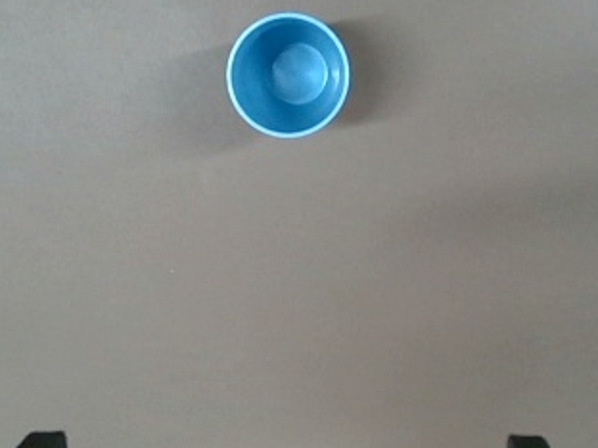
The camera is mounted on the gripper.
**Question:** dist the spot at x=579, y=223 to the blue cup at x=288, y=75? Reply in plain English.
**Answer:** The distance of the spot at x=579, y=223 from the blue cup at x=288, y=75 is about 25.8 cm.

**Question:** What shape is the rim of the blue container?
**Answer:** Round, like a circle

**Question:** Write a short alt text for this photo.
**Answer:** An empty blue cup sits on a plain greyish-brown surface, seen from above.

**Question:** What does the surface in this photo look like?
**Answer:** Plain, smooth and greyish-brown

**Question:** Does the gap between the lens and the spot at x=98, y=425 exceed 80 cm? Reply YES or NO.
**Answer:** NO

